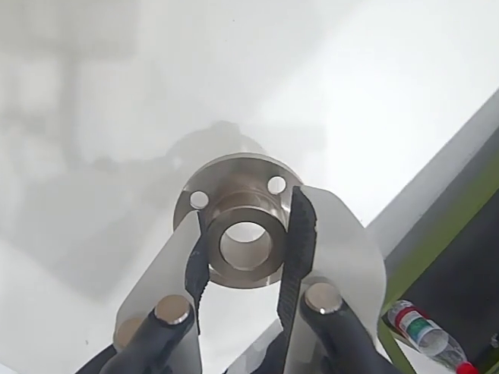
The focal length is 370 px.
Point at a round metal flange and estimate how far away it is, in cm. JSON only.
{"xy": [243, 193], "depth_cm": 13.2}
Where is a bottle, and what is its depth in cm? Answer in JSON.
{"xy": [405, 318], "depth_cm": 74.5}
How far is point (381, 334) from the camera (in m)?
0.728
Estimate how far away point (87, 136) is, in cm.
17.0
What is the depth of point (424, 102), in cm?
16.4
